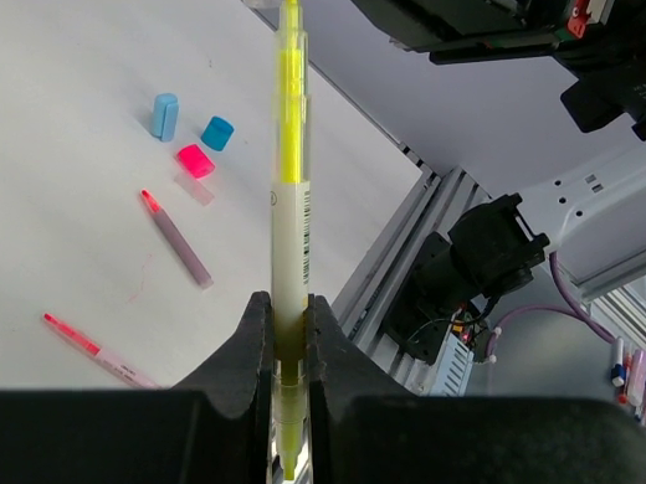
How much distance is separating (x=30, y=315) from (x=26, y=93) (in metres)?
0.22

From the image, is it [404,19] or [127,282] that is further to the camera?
[127,282]

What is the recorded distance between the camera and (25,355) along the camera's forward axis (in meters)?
0.30

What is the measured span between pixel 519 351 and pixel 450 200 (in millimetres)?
241

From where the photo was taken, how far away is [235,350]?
9.8cm

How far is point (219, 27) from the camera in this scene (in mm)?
646

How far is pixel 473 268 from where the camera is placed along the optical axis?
490 mm

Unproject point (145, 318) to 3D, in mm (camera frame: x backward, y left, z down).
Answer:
(-367, 137, 59)

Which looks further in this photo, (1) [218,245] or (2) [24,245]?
(1) [218,245]

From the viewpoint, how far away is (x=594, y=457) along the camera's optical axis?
32mm

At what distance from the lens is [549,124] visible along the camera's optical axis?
721mm

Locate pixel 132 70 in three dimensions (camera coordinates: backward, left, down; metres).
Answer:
(-0.510, 0.204, -0.184)

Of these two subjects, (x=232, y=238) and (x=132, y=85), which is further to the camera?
(x=132, y=85)

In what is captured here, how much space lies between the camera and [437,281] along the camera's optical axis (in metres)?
0.53

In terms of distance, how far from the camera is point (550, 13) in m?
0.13

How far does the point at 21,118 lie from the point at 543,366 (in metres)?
0.64

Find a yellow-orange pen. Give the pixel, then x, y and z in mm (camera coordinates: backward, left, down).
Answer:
(291,155), at (-111, 7, -20)

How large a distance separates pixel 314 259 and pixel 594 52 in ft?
1.15
